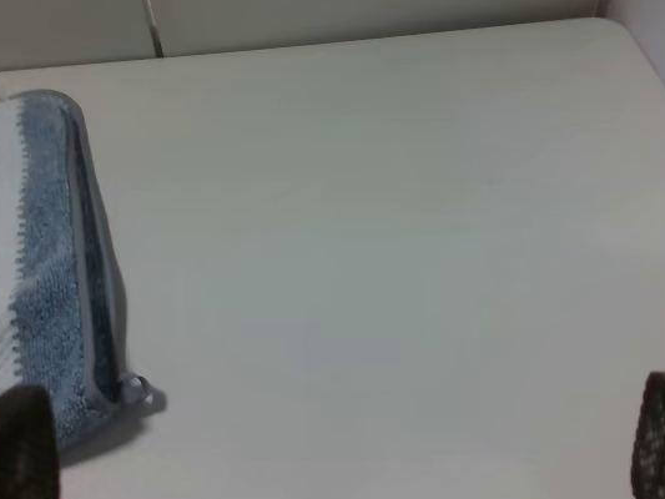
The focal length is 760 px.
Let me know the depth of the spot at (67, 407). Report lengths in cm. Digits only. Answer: 39.9
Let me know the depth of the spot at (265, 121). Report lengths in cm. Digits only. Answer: 59.3
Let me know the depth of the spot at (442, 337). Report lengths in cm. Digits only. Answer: 45.2
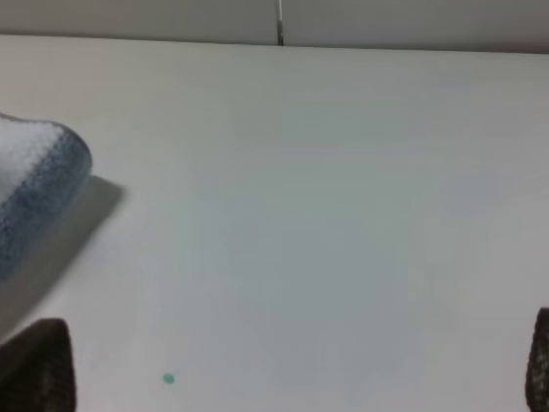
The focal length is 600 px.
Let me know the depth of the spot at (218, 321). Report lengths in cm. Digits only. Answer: 43.3
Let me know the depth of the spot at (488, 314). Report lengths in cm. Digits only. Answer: 42.8
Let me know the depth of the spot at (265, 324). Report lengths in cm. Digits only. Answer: 42.9
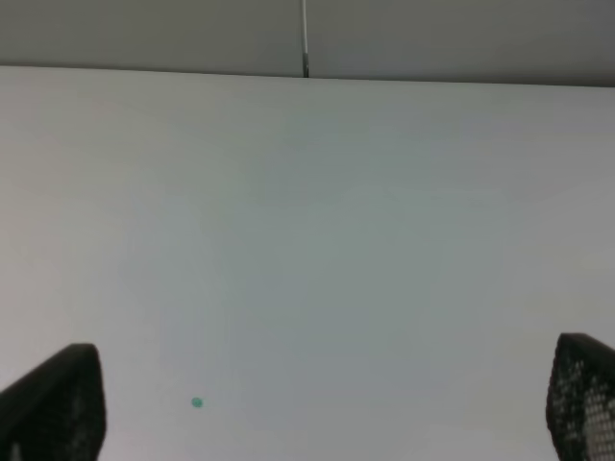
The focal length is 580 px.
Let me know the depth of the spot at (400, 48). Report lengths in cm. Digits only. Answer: 64.3
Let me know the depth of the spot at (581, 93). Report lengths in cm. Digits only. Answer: 63.6
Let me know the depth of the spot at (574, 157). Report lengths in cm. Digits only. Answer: 56.5
